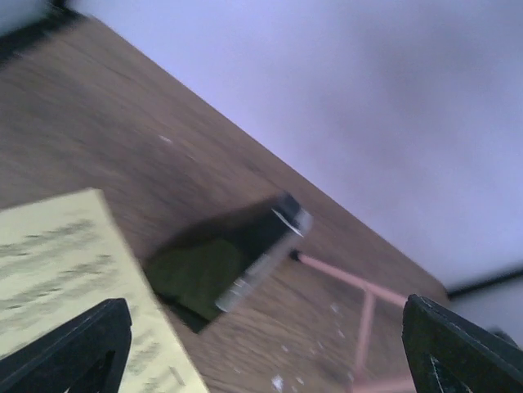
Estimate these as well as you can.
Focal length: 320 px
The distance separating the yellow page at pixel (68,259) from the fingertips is 320 millimeters.
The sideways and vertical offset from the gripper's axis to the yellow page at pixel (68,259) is 209 millimeters to the left and 128 millimeters down.
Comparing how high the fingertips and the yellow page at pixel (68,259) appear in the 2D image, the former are lower.
